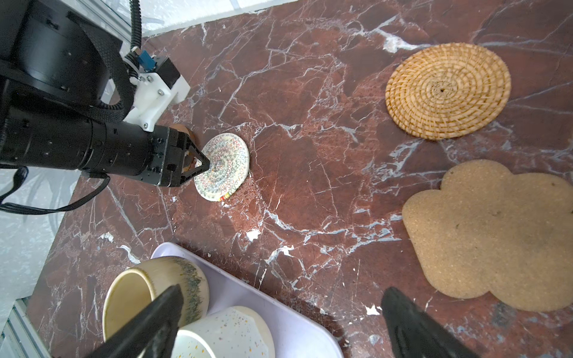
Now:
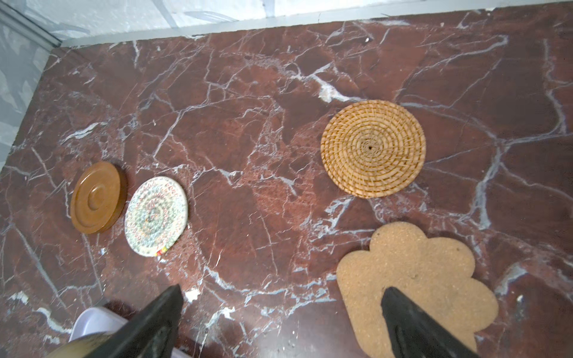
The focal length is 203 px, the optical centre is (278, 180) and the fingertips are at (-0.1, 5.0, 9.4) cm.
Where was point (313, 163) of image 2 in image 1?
[376, 111]
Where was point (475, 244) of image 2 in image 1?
out of view
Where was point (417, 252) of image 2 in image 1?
[500, 189]
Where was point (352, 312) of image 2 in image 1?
[421, 249]
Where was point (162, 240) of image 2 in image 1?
[225, 187]
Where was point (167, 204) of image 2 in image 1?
[231, 156]
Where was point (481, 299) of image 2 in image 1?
out of view
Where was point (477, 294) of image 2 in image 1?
out of view
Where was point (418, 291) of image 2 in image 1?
[501, 227]
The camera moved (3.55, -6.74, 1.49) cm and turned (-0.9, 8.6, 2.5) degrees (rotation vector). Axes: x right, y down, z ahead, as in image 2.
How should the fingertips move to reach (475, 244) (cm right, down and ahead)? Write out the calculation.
In image 1: out of view, so can't triangulate
Estimated depth: about 18.6 cm
Right of the camera: about 18.2 cm
Down from the camera: about 5.5 cm
Offset = (right, down, depth) - fingertips = (18.2, 5.5, 18.6) - (-0.1, 5.0, 9.4) = (18.3, 0.5, 9.2) cm
Would the fingertips close on that exact spot? no
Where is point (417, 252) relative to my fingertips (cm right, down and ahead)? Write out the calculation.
In image 1: (500, 189)
Lens distortion: small
Without the rotation = (500, 189) rotated by (0.9, -8.6, -2.5) degrees = (442, 177)
Parallax in y = 177 - 252 = -75 px
Pixels from centre = 177 - 180 = -3 px
Depth = (focal length * move down - pixels from centre * move ahead) / parallax = (203 * (-6.74) - (-3) * 1.49) / (-75) = (-1368.22 - (-4.47)) / (-75) = -1363.75 / (-75) = 18.2 cm
Right of the camera: about 12.5 cm
Down from the camera: about 6.1 cm
Offset = (right, down, depth) - fingertips = (12.5, 6.1, 18.2) - (-0.1, 5.0, 9.4) = (12.6, 1.1, 8.8) cm
Would the fingertips close on that exact spot? no
